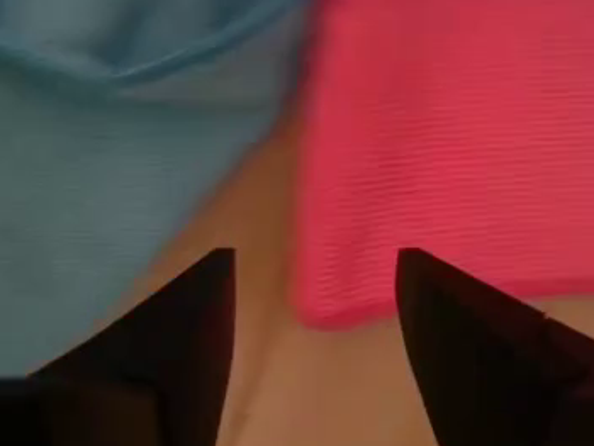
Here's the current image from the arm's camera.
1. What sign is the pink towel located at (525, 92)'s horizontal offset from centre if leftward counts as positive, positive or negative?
negative
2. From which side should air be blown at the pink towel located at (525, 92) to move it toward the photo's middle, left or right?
right
